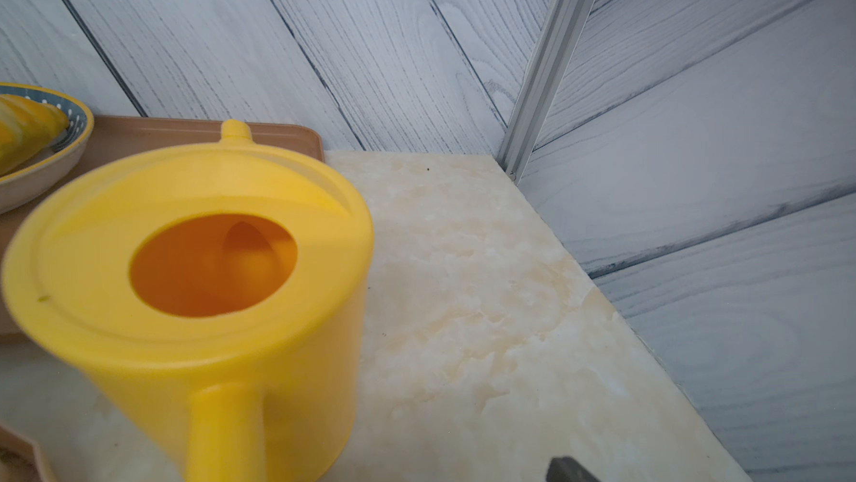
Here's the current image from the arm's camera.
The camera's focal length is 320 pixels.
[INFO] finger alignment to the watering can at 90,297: left by 7 centimeters, then up by 5 centimeters
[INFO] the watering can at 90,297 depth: 7 centimeters
